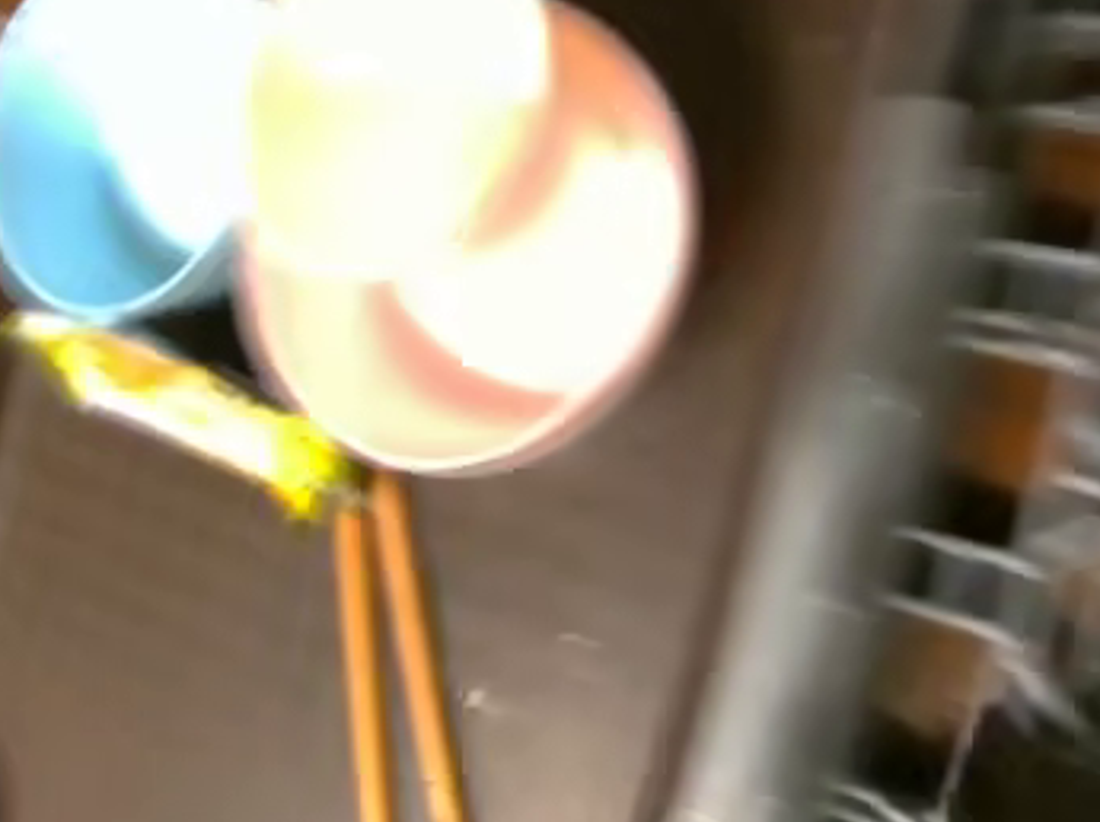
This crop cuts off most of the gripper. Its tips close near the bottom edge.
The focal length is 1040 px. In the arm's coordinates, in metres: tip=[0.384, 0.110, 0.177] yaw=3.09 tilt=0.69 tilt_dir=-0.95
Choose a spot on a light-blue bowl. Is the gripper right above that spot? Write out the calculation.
Light-blue bowl: pixel (113, 116)
Where the gripper would land: (702, 673)
Gap right in the image ~ -0.226 m
Gap up in the image ~ 0.169 m
Image right, in the arm's axes = (cos(yaw), sin(yaw)) = (cos(3.09), sin(3.09)) = (-0.999, 0.052)
Image up, in the arm's axes = (-sin(yaw), cos(yaw)) = (-0.052, -0.999)
Move = gap right * image right + gap up * image up = -0.226 * (-0.999, 0.052) + 0.169 * (-0.052, -0.999) = (0.217, -0.181) m
Goal = tip + move = (0.384, 0.110) + (0.217, -0.181) = (0.601, -0.071) m
Distance to move = sqrt(0.217**2 + (-0.181)**2) = 0.283 m
Lined up (within 0.02 m)? 0.283 >= 0.02, so no
